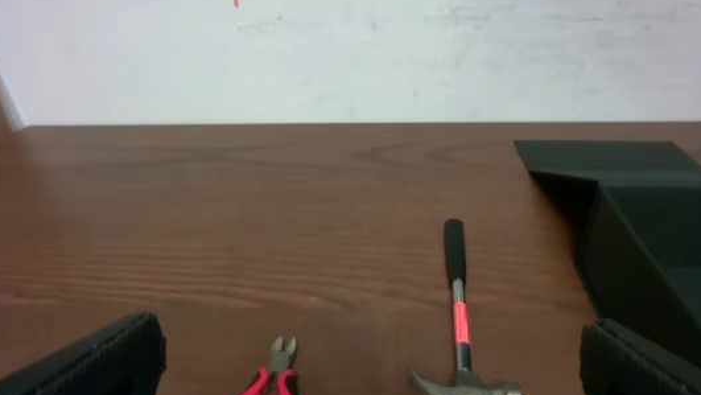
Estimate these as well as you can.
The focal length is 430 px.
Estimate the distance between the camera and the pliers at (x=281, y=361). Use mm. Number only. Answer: 278
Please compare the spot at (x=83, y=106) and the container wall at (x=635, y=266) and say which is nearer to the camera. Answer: container wall at (x=635, y=266)
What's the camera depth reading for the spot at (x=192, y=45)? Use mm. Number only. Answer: 573
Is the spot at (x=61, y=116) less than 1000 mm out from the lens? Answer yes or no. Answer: yes
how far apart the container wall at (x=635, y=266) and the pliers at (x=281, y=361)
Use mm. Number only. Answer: 229
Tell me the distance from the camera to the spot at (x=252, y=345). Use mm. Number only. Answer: 301
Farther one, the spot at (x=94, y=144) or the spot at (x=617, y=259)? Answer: spot at (x=94, y=144)
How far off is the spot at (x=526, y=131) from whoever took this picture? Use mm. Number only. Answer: 556
